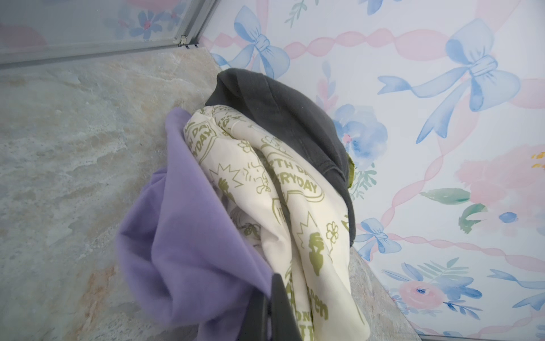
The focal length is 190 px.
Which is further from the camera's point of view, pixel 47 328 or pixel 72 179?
pixel 72 179

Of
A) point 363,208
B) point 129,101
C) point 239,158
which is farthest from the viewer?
point 363,208

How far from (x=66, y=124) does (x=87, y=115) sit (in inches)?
0.86

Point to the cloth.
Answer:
(182, 236)

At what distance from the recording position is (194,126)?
0.173m

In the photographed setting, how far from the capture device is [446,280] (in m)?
0.558

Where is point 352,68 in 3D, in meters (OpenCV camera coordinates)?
(0.165, -0.194, 0.374)

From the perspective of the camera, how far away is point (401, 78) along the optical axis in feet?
1.166

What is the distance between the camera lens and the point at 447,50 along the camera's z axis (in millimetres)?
316

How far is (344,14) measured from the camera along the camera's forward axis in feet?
1.105

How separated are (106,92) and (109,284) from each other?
21.1cm

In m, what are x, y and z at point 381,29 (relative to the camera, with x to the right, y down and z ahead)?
(0.196, -0.234, 0.330)

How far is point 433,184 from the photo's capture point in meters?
0.435

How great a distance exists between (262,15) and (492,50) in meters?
0.389

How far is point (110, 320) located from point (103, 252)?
57 mm

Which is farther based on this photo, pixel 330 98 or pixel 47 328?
pixel 330 98

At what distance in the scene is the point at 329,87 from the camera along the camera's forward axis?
405mm

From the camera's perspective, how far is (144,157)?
0.801 feet
